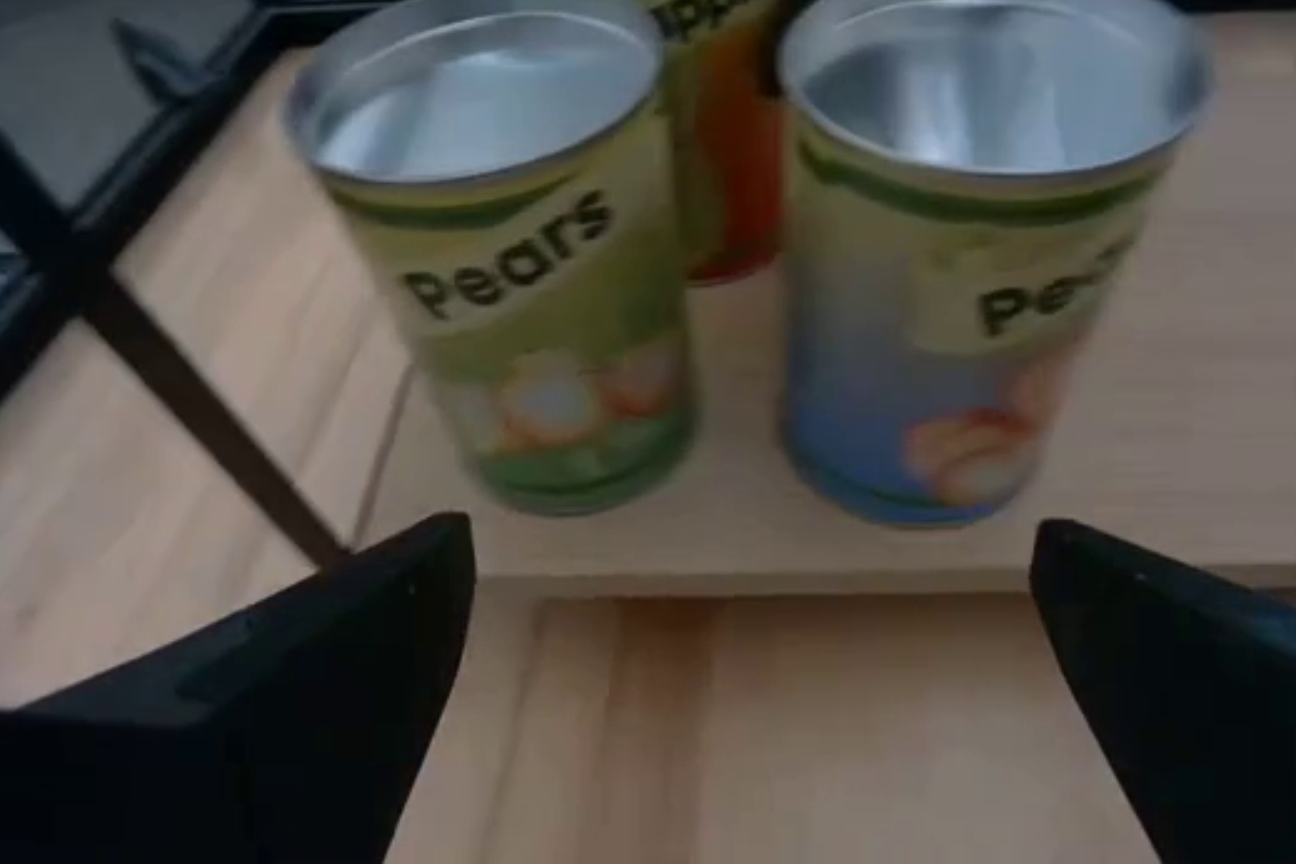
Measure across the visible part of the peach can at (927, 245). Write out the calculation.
Actual size: about 5.7 cm
Opposite edges: (785, 245), (1132, 245)
Apparent size = 1132 - 785 = 347 px
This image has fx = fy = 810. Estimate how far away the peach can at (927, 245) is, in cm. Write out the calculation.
Depth = focal length * actual size / apparent size = 810 * 5.7 / 347 = 13.3 cm
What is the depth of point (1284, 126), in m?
0.281
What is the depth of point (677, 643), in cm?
21.8
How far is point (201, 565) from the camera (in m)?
0.240
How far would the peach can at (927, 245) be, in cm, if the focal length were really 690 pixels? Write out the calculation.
Depth = focal length * actual size / apparent size = 690 * 5.7 / 347 = 11.3 cm
